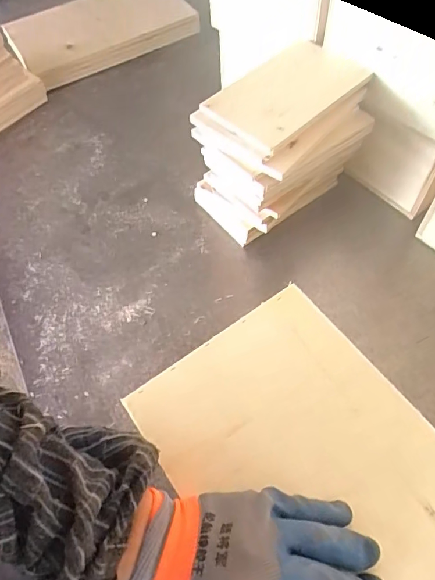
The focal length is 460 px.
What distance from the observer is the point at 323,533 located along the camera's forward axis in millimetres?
318

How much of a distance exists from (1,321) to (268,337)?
4.154ft

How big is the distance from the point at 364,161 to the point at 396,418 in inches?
15.45

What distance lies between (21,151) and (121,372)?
1.485ft

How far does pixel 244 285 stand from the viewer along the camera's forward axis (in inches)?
24.11

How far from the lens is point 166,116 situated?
808 millimetres

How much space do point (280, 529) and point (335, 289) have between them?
1.170 feet

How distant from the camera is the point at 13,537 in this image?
271 mm

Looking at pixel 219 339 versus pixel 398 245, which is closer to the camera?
pixel 219 339

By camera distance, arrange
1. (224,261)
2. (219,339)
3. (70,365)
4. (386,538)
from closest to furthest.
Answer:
(386,538) → (219,339) → (70,365) → (224,261)

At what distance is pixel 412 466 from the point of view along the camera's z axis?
1.193 feet

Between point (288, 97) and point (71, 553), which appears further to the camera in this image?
point (288, 97)

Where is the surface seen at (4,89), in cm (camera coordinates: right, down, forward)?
(-36.2, -34.1, 77.5)

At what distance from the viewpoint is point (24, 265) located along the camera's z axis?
2.119 feet

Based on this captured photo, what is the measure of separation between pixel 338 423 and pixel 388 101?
16.04 inches

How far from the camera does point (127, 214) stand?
0.67m

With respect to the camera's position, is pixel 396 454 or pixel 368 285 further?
pixel 368 285

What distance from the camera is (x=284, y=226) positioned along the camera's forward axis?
66.9 centimetres

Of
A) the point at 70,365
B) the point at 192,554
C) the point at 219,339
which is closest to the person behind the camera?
the point at 192,554

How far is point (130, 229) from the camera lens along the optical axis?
66.9cm

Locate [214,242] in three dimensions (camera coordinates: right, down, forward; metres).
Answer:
(-0.004, -0.068, 0.651)

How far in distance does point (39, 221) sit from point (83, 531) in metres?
0.52

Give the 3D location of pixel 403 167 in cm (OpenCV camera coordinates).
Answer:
(25.1, -16.5, 61.4)
